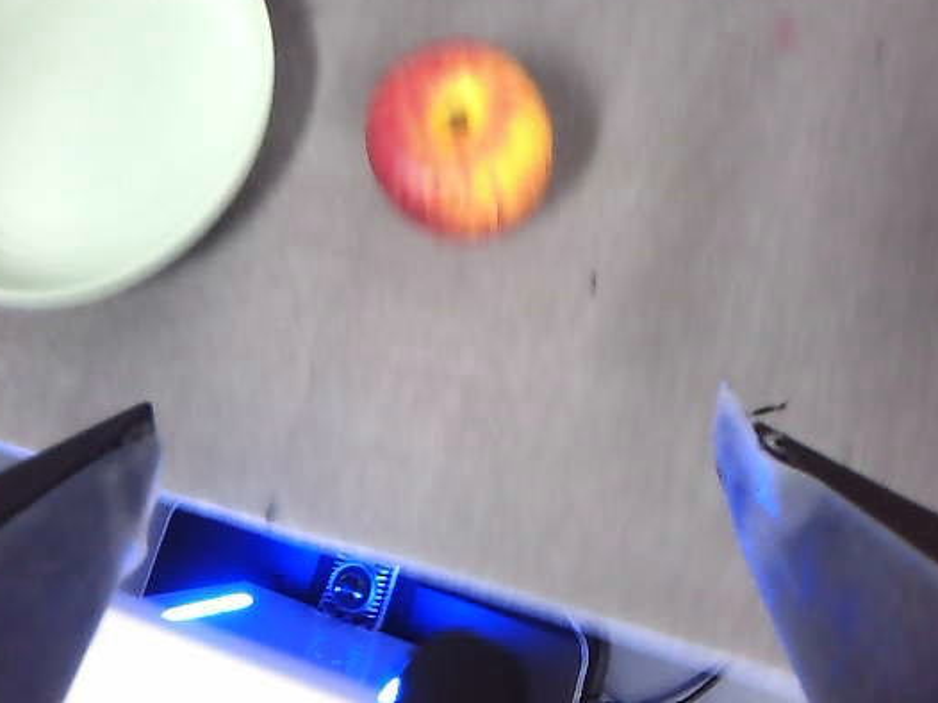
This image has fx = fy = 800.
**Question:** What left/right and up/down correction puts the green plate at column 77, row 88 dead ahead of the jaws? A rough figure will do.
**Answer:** 177 mm left, then 14 mm up

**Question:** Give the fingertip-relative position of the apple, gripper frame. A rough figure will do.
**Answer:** 7 mm right, then 13 mm up, then 171 mm forward

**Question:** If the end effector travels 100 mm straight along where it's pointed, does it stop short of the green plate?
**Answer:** yep

